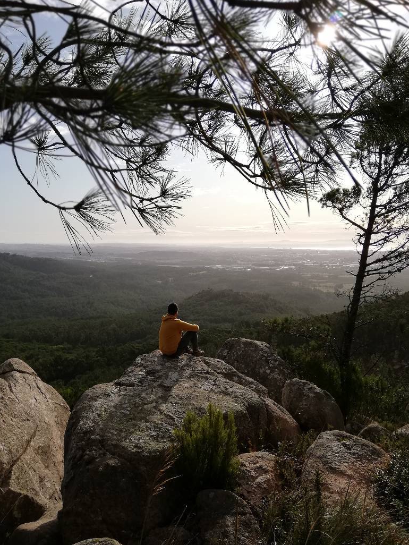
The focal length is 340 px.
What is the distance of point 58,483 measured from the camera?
15.5 ft

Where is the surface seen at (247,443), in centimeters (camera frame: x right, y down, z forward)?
(56, 225, 432)

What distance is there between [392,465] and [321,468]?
67 centimetres

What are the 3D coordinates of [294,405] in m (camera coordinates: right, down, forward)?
(1.56, 2.30, 5.73)

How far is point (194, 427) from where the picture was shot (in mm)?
3315

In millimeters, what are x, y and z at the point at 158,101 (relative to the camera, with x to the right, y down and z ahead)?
(-190, -696, 1394)

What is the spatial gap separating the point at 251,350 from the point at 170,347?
2.60 meters

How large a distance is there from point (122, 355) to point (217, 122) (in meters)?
31.0

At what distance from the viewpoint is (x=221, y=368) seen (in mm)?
5635

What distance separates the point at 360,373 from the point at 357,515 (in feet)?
20.3

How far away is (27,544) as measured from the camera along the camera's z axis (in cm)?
314

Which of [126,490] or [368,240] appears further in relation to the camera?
[368,240]

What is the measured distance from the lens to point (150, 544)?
2765 millimetres

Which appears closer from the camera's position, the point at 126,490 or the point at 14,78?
the point at 14,78

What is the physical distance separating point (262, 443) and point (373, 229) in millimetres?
5836

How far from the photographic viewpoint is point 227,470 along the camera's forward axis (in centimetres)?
316

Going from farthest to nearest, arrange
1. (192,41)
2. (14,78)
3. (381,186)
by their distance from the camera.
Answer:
(381,186), (192,41), (14,78)

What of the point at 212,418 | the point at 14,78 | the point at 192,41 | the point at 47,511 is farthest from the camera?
the point at 47,511

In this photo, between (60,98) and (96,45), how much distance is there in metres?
1.81

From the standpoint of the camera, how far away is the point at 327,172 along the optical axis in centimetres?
283

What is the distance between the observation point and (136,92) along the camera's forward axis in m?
1.35

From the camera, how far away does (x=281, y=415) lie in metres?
4.94

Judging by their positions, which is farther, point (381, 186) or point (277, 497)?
point (381, 186)
